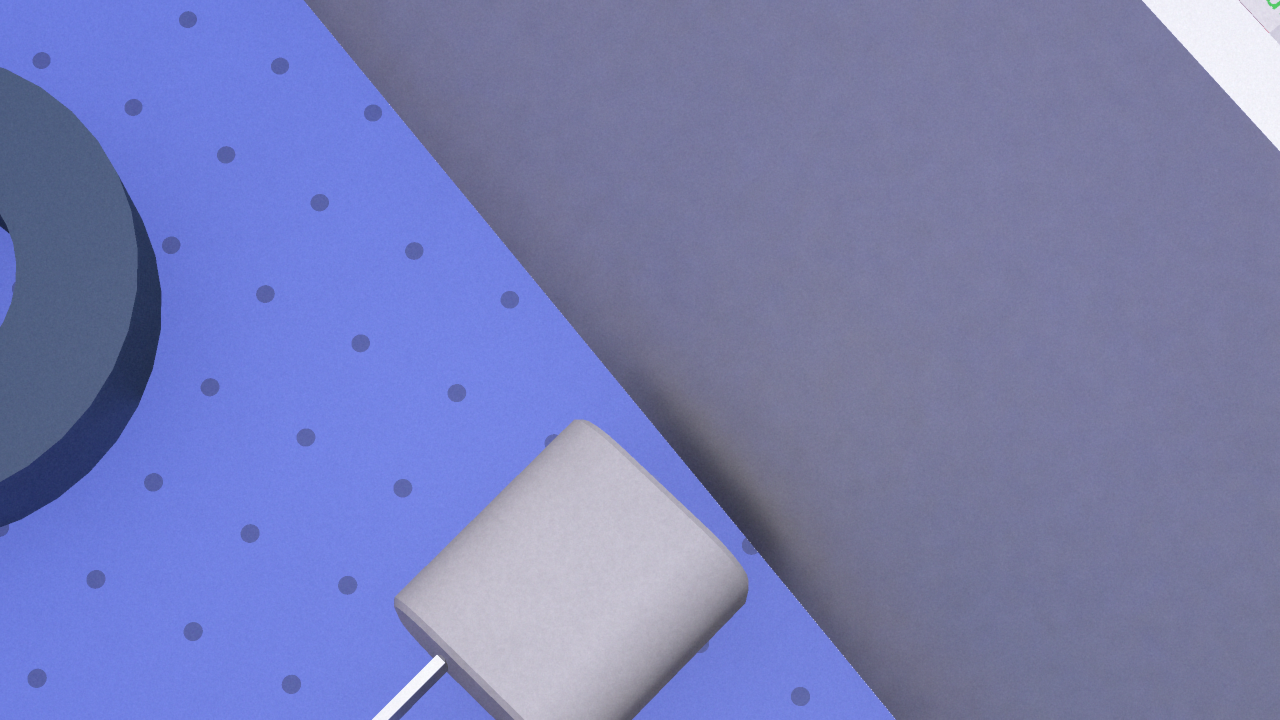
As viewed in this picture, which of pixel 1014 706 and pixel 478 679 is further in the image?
pixel 478 679

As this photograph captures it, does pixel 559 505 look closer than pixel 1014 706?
No

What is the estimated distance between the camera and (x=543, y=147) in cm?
31.3

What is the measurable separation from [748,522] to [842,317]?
11.1 cm

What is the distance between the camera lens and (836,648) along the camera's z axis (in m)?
0.363

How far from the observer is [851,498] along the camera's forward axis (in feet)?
0.970

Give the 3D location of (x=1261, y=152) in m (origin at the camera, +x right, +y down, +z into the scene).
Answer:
(0.035, -0.012, 0.150)

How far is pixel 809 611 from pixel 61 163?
0.117 m

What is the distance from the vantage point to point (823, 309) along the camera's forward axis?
0.253 m

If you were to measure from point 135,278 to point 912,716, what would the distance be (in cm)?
11.7

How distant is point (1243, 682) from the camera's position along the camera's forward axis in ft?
0.714

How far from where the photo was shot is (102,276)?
1.170 feet

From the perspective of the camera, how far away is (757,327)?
0.281 m

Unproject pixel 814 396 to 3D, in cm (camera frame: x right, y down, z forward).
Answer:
(1.8, 0.4, 27.9)

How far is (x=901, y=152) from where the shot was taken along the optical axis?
0.204 m

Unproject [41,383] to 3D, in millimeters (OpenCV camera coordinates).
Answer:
(-78, 3, 353)

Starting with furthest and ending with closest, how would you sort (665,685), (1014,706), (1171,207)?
(665,685)
(1014,706)
(1171,207)

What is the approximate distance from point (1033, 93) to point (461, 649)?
0.178 meters

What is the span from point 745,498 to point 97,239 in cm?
9.3

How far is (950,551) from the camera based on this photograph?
0.273 m

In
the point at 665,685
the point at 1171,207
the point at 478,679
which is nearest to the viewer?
the point at 1171,207

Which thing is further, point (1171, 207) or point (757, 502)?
point (757, 502)

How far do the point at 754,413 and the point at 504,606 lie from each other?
0.048 meters
